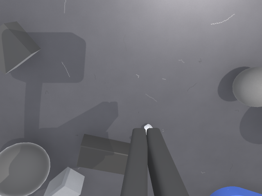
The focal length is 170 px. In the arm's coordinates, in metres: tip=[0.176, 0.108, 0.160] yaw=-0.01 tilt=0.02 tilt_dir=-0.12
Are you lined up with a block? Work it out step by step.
Block: at (103, 154)
Going straight down, the gripper lands at: (138, 86)
Offset right in the picture ≈ -0.046 m
Offset up in the picture ≈ -0.085 m
Picture right, in the arm's axes = (cos(yaw), sin(yaw)) = (cos(-0.01), sin(-0.01)) = (1.000, -0.010)
Picture up, in the arm's axes = (-sin(yaw), cos(yaw)) = (0.010, 1.000)
Move = offset right × picture right + offset up × picture up = -0.046 × (1.000, -0.010) + (-0.085) × (0.010, 1.000) = (-0.047, -0.085) m
Goal = tip + move = (0.176, 0.108) + (-0.047, -0.085) = (0.129, 0.023) m
Length of the move = √((-0.047)² + (-0.085)²) = 0.097 m
Lined up (within 0.02 m)? 0.097 ≥ 0.02, so no
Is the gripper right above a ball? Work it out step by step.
Ball: at (249, 87)
Going straight down, the gripper lands at: (138, 86)
Offset right in the picture ≈ 0.108 m
Offset up in the picture ≈ 0.012 m
Picture right, in the arm's axes = (cos(yaw), sin(yaw)) = (cos(-0.01), sin(-0.01)) = (1.000, -0.010)
Picture up, in the arm's axes = (-sin(yaw), cos(yaw)) = (0.010, 1.000)
Move = offset right × picture right + offset up × picture up = 0.108 × (1.000, -0.010) + 0.012 × (0.010, 1.000) = (0.108, 0.011) m
Goal = tip + move = (0.176, 0.108) + (0.108, 0.011) = (0.284, 0.119) m
Length of the move = √(0.108² + 0.011²) = 0.109 m
Lined up (within 0.02 m)? 0.109 ≥ 0.02, so no
